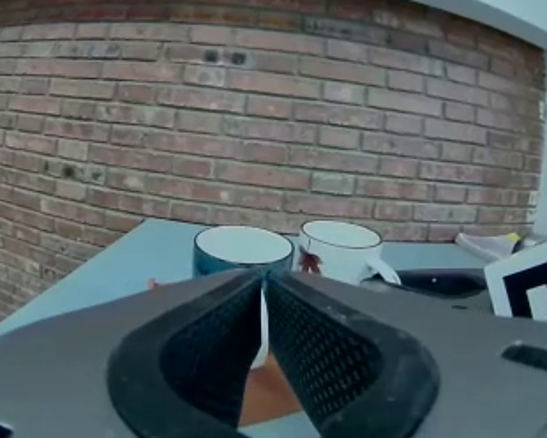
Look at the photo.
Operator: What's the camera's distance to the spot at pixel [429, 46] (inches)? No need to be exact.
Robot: 23
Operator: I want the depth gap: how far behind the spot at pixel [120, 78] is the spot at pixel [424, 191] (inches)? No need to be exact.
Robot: 5
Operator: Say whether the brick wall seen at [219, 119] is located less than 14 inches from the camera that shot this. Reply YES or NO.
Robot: NO
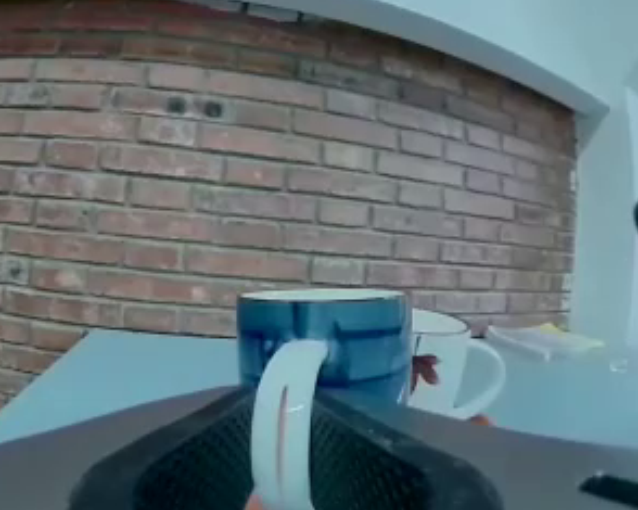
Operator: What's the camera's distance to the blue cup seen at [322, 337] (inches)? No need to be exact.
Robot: 5
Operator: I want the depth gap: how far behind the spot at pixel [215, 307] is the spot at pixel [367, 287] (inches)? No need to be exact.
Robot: 4
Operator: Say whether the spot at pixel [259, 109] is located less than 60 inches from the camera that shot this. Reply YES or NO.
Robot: YES
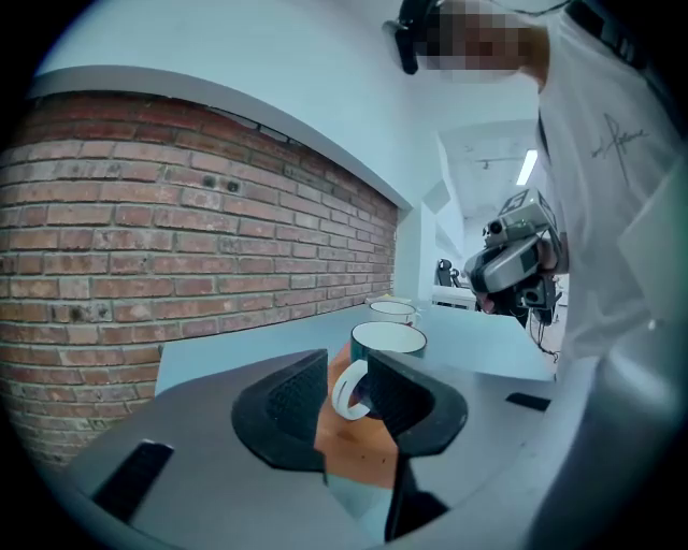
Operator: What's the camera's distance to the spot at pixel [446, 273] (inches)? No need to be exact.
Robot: 93
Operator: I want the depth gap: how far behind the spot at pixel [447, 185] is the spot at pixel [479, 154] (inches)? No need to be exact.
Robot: 32
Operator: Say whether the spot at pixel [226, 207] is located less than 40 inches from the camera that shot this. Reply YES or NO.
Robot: YES
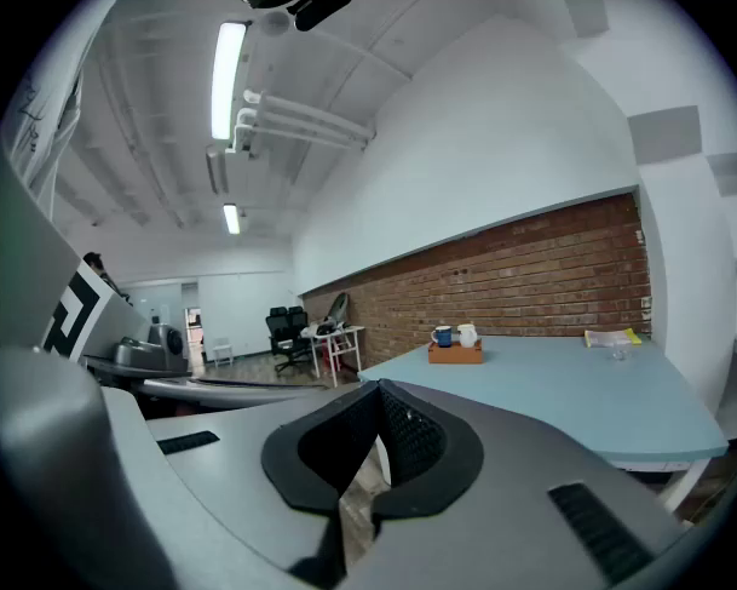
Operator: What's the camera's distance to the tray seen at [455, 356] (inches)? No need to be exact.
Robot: 29
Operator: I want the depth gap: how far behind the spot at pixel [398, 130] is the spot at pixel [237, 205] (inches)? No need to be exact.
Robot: 60
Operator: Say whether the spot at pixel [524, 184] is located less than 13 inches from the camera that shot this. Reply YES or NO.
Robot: NO
